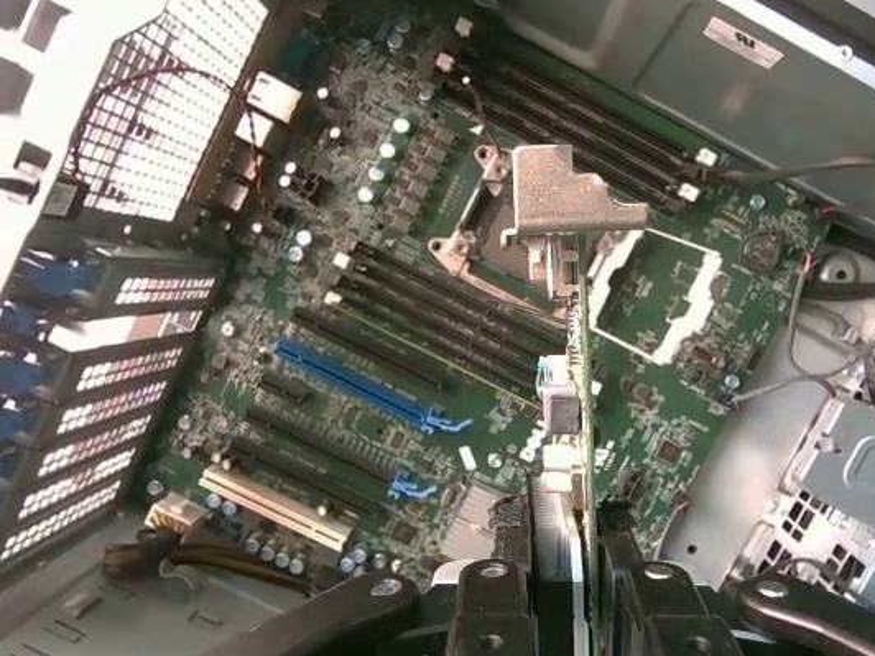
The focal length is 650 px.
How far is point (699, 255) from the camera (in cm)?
36.0
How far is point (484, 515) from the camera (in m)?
0.365
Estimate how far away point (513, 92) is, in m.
0.348
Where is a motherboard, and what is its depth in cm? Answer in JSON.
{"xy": [356, 418], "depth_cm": 36.2}
